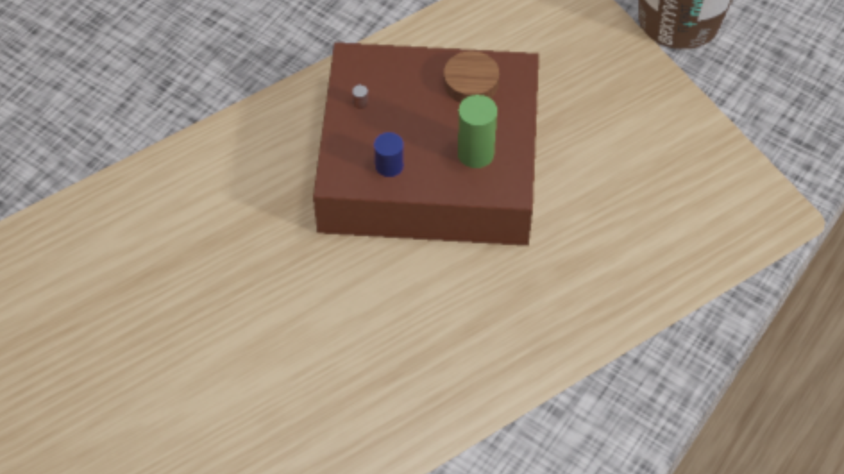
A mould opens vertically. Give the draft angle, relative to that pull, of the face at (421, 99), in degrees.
90°
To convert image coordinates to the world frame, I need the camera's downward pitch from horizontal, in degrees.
57°
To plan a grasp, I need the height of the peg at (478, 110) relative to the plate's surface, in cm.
3 cm
